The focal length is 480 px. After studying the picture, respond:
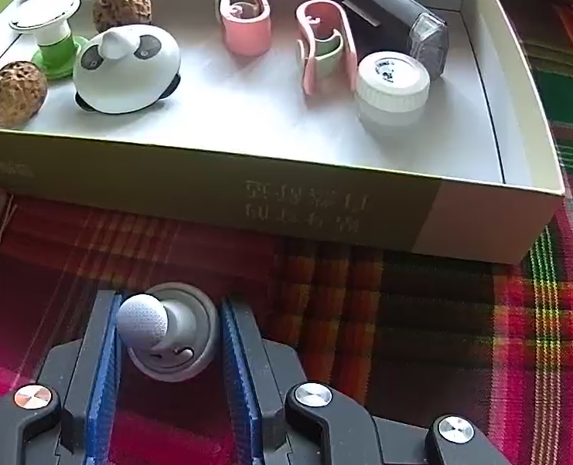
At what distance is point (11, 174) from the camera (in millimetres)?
141

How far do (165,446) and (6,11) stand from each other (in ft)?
0.740

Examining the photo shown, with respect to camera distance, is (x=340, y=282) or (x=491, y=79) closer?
(x=340, y=282)

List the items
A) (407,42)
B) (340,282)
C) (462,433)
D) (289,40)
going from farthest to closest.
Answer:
(289,40), (407,42), (340,282), (462,433)

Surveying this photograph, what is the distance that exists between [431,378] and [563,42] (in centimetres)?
19.7

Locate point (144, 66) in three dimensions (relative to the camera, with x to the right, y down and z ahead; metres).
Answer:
(-0.053, -0.064, 0.170)

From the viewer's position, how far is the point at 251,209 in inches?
5.35

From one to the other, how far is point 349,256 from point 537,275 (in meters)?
0.064

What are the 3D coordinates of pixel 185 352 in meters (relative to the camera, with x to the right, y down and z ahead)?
(-0.023, 0.028, 0.107)

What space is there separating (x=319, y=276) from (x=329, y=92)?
8.0 centimetres

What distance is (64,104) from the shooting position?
18.1 cm

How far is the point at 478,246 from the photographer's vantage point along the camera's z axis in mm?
134

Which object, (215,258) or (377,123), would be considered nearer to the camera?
(215,258)

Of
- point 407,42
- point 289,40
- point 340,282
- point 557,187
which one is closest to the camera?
point 557,187

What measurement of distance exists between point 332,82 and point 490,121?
0.067 metres

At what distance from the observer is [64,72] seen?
0.620ft

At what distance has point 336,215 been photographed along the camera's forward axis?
0.434 ft

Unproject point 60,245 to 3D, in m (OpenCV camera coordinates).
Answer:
(-0.074, 0.005, 0.145)

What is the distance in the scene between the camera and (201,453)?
112mm

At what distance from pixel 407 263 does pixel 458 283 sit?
0.018 meters

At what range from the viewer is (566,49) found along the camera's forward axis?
208mm

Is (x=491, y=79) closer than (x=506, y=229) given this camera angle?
No

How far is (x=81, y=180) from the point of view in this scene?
137 millimetres
